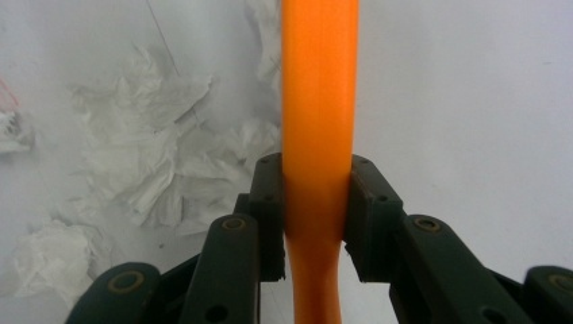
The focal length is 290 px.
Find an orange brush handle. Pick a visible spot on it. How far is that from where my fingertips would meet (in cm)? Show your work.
Where the fingertips would meet: pixel (309, 178), depth ≈ 11.2 cm
Orange brush handle: pixel (319, 20), depth ≈ 7.8 cm
Forward = object depth - fingertip depth = 7.8 - 11.2 = -3.4 cm
Right of the fingertips ≈ 0.0 cm
Down from the fingertips ≈ -4.4 cm
Distance = sqrt(forward^2 + right^2 + down^2) = sqrt((-3.4)^2 + 0.0^2 + (-4.4)^2) = 5.6 cm
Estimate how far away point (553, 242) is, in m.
0.179
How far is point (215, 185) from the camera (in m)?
0.165
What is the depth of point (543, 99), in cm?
17.2
